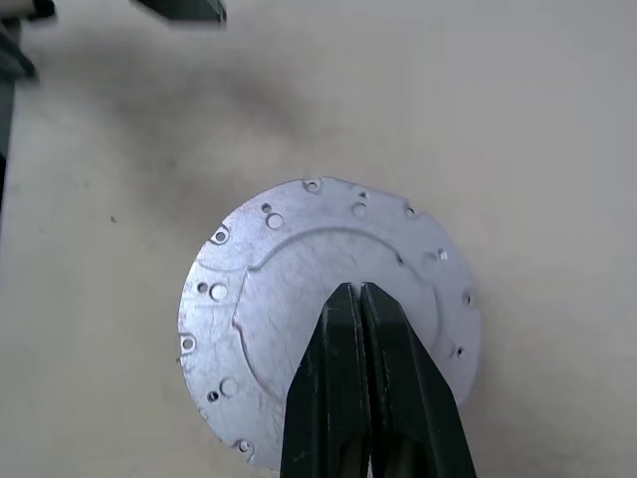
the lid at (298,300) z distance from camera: 0.102m.
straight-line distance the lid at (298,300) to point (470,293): 0.048m.
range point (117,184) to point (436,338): 0.187m.
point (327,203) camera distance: 0.113m.
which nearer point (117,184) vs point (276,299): Point (276,299).
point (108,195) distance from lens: 0.210m.
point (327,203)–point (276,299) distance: 0.031m.
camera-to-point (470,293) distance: 0.108m.
